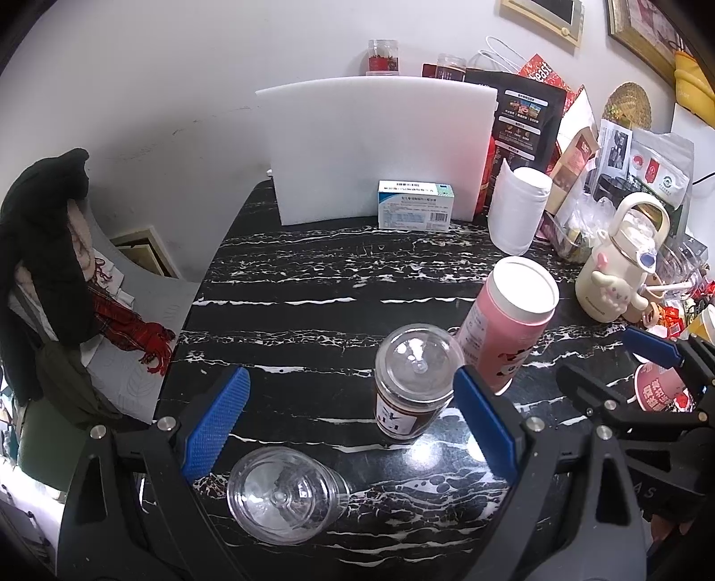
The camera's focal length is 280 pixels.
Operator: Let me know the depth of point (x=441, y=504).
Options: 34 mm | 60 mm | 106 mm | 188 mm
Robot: 188 mm
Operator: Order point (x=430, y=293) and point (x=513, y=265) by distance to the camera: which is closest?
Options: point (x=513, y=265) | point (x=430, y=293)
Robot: point (x=513, y=265)
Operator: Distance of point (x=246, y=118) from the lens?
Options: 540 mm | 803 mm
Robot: 540 mm
